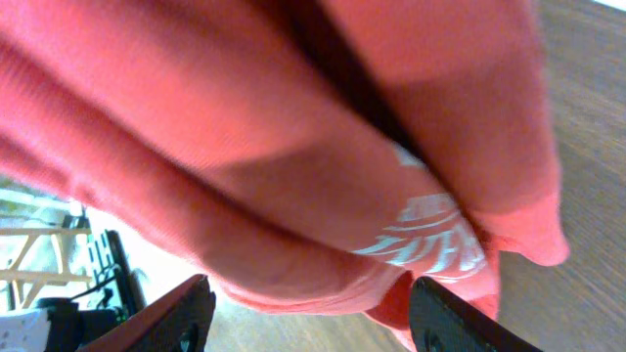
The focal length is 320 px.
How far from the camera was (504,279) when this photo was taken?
0.309m

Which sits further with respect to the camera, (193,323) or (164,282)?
(164,282)

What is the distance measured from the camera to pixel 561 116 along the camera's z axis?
0.331 meters

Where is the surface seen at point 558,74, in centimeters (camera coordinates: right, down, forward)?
(27.3, -11.0, 34.5)

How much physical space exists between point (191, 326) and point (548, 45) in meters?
0.452

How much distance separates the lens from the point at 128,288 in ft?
1.787

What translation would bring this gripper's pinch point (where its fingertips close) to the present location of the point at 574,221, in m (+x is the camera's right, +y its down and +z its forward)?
(0.251, 0.009, 0.203)

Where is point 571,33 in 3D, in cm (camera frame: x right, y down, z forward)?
(29.2, -15.8, 35.2)

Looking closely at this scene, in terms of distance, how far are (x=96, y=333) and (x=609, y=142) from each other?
2.205 ft

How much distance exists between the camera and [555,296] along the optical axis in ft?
0.942

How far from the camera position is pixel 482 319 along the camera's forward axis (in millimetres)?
66

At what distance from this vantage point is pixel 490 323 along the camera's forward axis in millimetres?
64

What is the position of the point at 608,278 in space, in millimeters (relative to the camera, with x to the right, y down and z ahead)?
(260, 90, 275)

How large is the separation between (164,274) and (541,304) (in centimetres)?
51.5

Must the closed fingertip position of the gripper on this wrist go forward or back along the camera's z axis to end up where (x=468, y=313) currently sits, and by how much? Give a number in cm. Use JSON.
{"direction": "back", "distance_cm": 2.7}

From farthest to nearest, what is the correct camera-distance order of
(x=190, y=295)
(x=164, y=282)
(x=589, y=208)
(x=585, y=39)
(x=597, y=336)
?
(x=164, y=282)
(x=585, y=39)
(x=589, y=208)
(x=597, y=336)
(x=190, y=295)

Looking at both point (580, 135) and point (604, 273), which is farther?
point (580, 135)

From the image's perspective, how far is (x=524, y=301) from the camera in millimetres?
296

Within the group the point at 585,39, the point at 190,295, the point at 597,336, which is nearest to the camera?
the point at 190,295

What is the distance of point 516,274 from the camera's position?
305 mm

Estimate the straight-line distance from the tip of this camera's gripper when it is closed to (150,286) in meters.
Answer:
0.537

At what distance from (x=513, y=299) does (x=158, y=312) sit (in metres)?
0.337

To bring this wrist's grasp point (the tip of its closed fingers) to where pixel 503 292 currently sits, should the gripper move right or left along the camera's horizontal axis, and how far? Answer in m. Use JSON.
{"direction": "right", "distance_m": 0.188}

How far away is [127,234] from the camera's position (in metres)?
0.604

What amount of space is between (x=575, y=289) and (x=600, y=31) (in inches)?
10.80

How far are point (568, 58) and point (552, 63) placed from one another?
1.5cm

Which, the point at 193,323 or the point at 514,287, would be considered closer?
the point at 193,323
